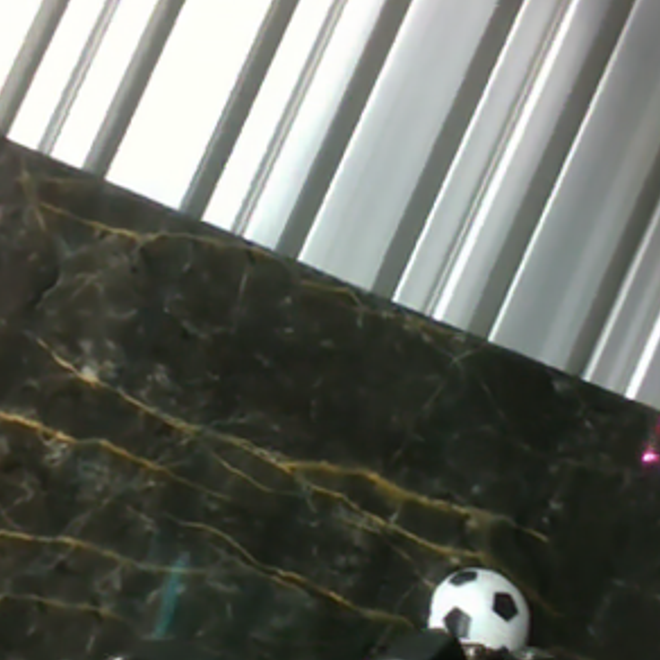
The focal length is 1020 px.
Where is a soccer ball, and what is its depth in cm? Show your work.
Location: (480, 604)
Endpoints: (433, 594), (527, 618)
Apparent size = sqrt((527 - 433)^2 + (618 - 594)^2) = 97 px
Physical size ≈ 3.3 cm
Depth = focal length * physical size / apparent size = 1020 * 3.3 / 97 = 34.7 cm
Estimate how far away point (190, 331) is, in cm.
38.6
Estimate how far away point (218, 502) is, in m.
0.38
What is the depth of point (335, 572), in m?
0.38
